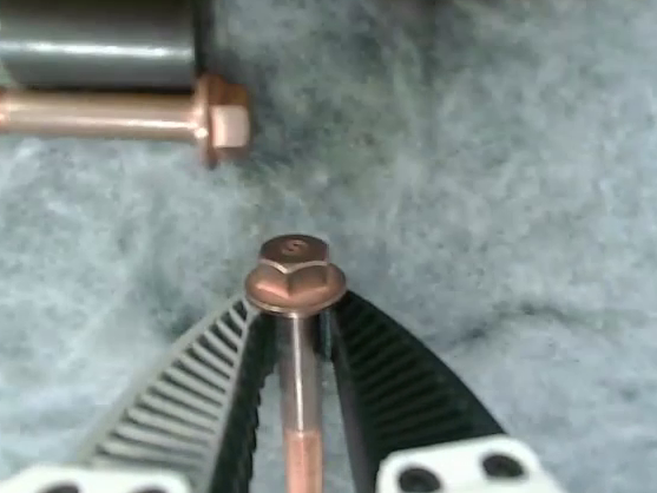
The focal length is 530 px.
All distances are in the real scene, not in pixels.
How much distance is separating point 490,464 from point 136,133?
0.289 ft

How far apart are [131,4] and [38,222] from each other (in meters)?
0.053

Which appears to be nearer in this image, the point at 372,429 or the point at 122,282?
the point at 372,429

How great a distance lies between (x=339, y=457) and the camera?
0.476ft

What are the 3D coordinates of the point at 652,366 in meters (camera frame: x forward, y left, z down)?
(0.134, -0.082, 0.030)

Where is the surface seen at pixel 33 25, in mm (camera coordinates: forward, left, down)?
(99, 54, -41)

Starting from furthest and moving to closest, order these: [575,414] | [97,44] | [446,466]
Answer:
[575,414]
[97,44]
[446,466]

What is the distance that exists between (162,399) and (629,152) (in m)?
0.110

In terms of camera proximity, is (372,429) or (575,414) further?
(575,414)

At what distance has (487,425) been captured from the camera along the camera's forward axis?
85 mm

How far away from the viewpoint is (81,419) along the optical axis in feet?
0.448

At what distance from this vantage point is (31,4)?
99 mm

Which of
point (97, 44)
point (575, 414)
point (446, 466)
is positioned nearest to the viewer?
point (446, 466)

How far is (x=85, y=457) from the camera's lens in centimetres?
8.0

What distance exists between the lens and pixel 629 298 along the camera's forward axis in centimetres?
12.9

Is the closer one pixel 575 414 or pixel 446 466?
pixel 446 466

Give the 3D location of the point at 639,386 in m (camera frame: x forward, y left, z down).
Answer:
(0.136, -0.080, 0.036)

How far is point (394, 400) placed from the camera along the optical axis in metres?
0.093

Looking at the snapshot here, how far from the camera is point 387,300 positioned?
128 millimetres

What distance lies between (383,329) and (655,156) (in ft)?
0.239

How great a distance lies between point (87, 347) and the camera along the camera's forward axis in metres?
0.130
